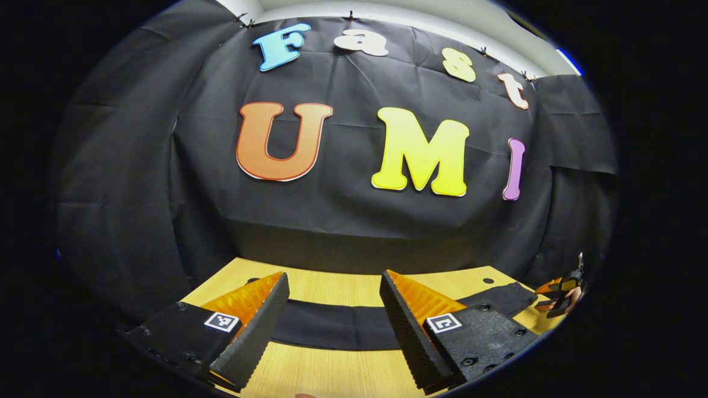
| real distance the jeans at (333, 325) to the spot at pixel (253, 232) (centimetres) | 40.3 |
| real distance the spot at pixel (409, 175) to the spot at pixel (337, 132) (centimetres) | 26.5 |
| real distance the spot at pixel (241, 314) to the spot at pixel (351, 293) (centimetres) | 49.2 |
